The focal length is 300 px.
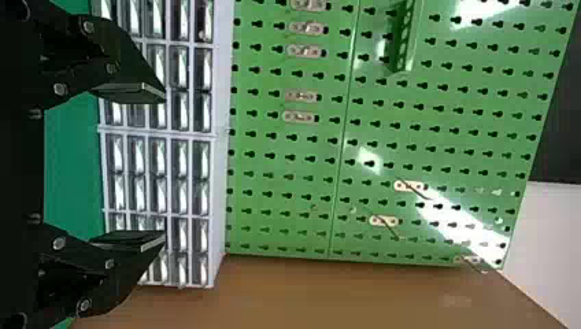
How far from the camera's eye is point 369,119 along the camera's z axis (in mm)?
794

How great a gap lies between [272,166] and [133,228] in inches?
14.50

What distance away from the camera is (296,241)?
87.9 cm

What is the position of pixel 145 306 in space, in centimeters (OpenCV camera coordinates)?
(-33.1, 31.5, 66.4)

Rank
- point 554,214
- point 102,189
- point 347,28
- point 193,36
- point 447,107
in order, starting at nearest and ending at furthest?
1. point 193,36
2. point 102,189
3. point 347,28
4. point 447,107
5. point 554,214

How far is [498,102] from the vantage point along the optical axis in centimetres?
78.8

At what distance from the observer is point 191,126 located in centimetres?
61.4

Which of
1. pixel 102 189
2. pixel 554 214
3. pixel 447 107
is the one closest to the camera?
pixel 102 189

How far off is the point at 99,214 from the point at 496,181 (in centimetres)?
103.1

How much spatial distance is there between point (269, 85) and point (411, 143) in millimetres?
417

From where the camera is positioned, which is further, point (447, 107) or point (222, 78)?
point (447, 107)

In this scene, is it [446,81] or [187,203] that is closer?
[187,203]

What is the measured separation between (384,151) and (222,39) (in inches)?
19.69

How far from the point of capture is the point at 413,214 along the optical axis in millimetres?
864

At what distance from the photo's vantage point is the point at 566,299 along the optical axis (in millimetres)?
1093

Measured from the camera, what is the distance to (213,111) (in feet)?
2.010

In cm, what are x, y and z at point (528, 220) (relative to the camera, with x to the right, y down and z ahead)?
(81.7, 18.3, 101.1)

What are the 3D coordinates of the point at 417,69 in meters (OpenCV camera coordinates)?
(0.326, -0.255, 0.766)

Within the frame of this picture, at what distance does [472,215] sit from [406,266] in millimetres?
247

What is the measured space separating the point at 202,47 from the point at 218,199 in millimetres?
350

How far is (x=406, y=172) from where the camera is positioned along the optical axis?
83.2cm

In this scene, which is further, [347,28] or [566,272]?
[566,272]

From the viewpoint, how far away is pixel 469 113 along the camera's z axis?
79.4cm
